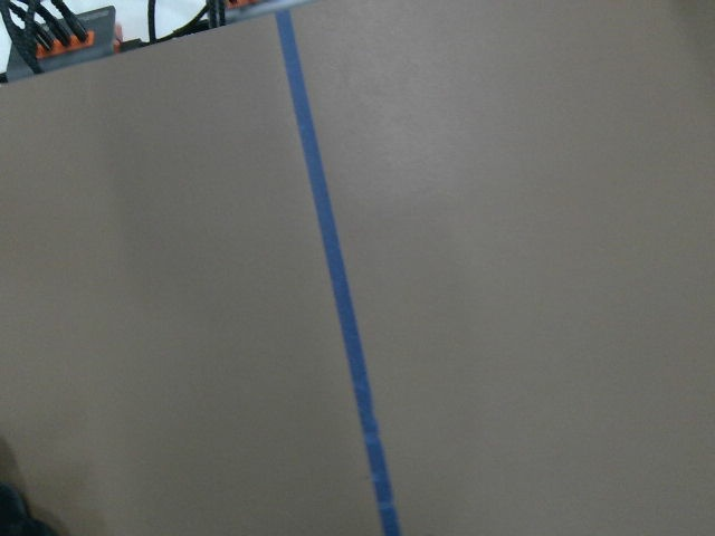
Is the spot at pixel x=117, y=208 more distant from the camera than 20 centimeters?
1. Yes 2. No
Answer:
1. Yes
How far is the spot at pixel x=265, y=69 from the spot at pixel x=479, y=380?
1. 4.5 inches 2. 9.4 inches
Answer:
2. 9.4 inches
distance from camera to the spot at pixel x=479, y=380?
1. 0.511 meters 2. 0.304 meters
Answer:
2. 0.304 meters
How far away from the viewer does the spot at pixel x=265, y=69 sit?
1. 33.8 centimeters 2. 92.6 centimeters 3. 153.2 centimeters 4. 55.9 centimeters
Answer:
1. 33.8 centimeters
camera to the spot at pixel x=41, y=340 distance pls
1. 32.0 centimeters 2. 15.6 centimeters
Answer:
1. 32.0 centimeters
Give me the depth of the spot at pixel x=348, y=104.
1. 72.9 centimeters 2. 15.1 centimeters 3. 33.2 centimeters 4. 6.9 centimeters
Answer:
3. 33.2 centimeters
